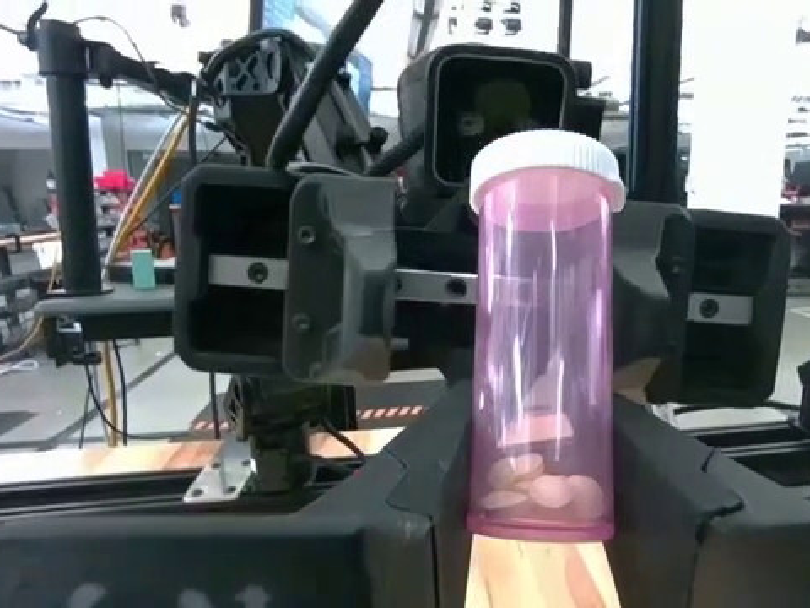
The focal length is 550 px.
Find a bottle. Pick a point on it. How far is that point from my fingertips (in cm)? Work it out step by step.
Where the fingertips would meet: pixel (533, 404), depth ≈ 11.0 cm
Bottle: pixel (545, 338), depth ≈ 8.7 cm
Forward = object depth - fingertip depth = 8.7 - 11.0 = -2.3 cm
Right of the fingertips ≈ 0.0 cm
Down from the fingertips ≈ -1.4 cm
Distance = √(forward² + right² + down²) = √((-2.3)² + 0.0² + (-1.4)²) = 2.7 cm
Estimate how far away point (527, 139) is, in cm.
9.4
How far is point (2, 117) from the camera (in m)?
4.042
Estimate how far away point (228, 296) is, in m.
0.166
